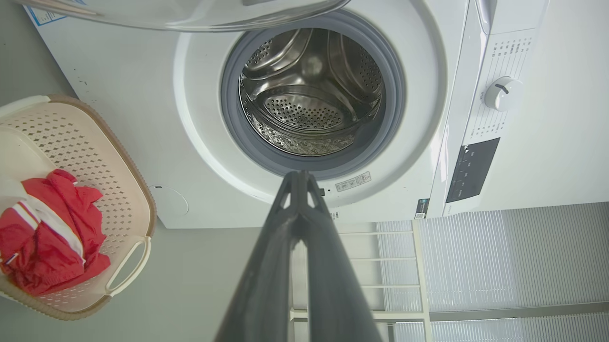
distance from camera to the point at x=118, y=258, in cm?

Approx. 42.0 cm.

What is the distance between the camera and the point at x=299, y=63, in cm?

Approx. 76.7 cm.

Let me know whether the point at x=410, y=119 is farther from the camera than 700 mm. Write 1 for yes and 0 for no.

0

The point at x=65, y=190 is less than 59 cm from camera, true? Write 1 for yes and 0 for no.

1

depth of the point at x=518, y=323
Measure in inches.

Approx. 73.5 in.

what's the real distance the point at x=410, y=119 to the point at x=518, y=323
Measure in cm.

Approx. 260.2 cm.

